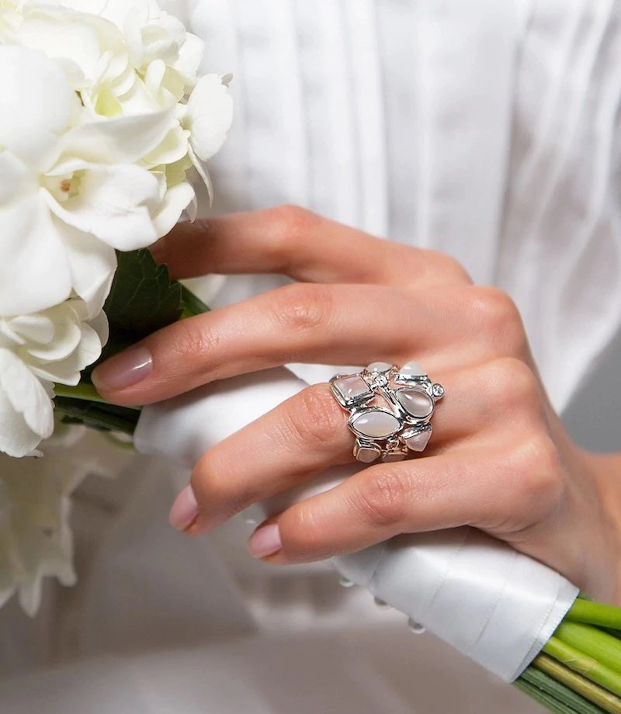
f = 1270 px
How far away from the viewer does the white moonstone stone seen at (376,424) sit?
roughly 289 millimeters
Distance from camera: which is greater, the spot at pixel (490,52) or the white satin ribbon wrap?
the spot at pixel (490,52)
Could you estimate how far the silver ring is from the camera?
roughly 290 millimeters
